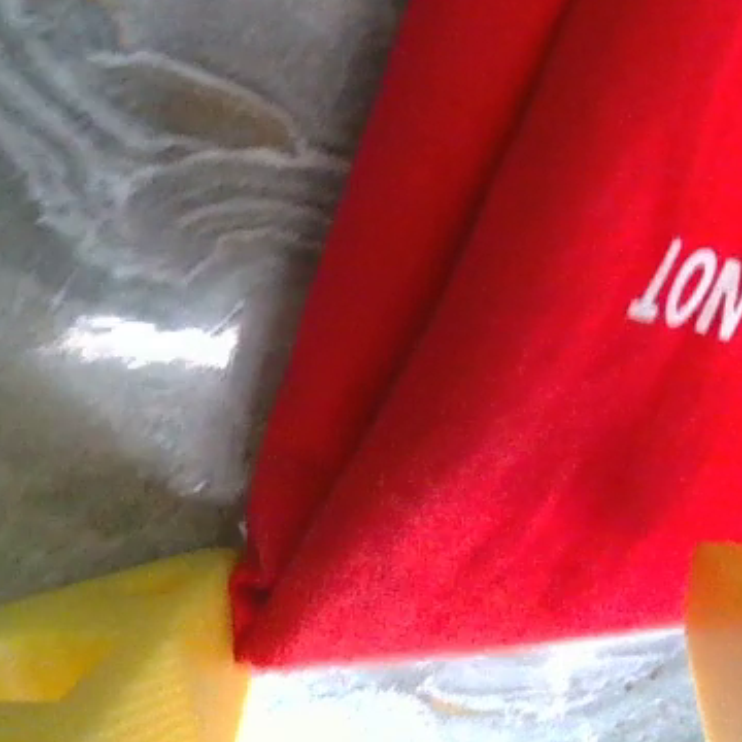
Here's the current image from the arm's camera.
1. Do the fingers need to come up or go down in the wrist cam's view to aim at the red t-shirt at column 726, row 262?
Up, in the camera frame.
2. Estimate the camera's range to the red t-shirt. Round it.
That's 8cm.
